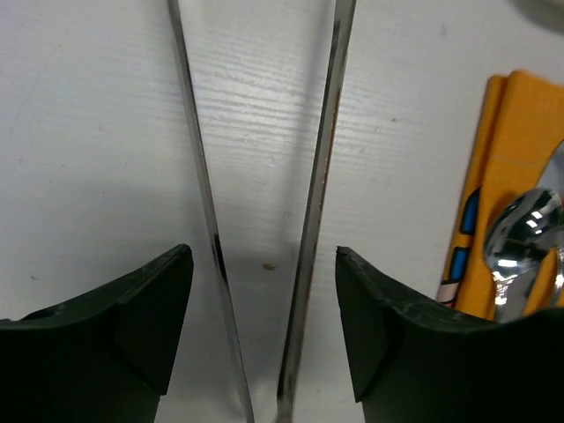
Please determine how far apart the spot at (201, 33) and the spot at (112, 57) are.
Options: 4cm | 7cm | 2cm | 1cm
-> 4cm
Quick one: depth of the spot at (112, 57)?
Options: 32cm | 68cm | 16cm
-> 16cm
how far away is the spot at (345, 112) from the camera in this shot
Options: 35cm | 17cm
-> 17cm
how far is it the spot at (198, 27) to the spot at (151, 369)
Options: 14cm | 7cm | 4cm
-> 14cm
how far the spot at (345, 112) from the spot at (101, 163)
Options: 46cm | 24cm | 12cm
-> 12cm
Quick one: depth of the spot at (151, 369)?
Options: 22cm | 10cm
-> 10cm
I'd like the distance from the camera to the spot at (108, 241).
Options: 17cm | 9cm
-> 17cm
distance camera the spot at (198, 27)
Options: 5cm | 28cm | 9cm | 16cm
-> 16cm
